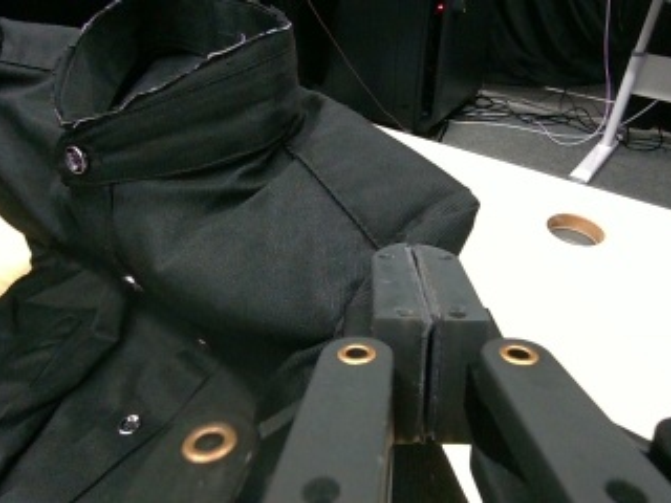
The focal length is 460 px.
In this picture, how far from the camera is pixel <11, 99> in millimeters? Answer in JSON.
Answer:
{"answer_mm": 252}
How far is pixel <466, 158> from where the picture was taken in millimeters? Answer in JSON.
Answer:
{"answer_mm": 498}
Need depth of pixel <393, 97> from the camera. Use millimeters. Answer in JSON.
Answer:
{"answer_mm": 1804}
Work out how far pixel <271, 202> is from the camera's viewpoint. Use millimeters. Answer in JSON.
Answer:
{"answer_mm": 183}
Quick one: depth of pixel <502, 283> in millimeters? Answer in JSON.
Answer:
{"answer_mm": 337}
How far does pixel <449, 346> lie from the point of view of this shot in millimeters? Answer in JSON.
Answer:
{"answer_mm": 77}
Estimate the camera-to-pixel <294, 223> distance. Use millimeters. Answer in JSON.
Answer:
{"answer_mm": 178}
